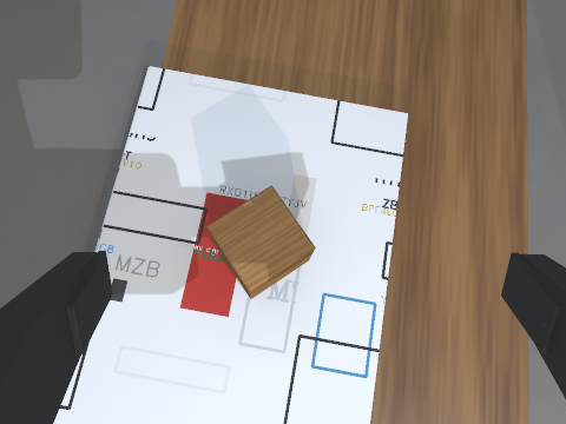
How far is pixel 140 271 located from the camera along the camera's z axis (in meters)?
0.270

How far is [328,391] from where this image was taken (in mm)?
258

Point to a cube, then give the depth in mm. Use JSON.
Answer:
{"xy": [261, 242], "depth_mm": 239}

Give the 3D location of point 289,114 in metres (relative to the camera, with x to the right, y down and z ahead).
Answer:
(0.004, -0.058, 0.299)

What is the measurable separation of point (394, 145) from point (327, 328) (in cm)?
11.4

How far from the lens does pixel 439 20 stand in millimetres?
337

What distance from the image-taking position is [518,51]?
334mm

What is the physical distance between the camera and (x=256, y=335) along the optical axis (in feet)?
0.866

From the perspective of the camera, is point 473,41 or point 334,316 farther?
point 473,41

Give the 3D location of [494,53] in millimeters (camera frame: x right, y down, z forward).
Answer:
(140, -105, 332)

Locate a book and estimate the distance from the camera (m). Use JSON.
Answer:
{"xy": [189, 295], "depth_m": 0.268}

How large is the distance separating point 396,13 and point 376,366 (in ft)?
0.753

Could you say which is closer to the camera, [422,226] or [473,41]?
[422,226]

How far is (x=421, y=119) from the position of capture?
1.040 feet

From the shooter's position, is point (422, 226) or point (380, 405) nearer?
point (380, 405)

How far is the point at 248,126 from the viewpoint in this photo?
0.296 m

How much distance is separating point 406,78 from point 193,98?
0.448 ft

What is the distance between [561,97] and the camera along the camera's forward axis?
326 mm

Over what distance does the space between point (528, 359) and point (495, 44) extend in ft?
0.664
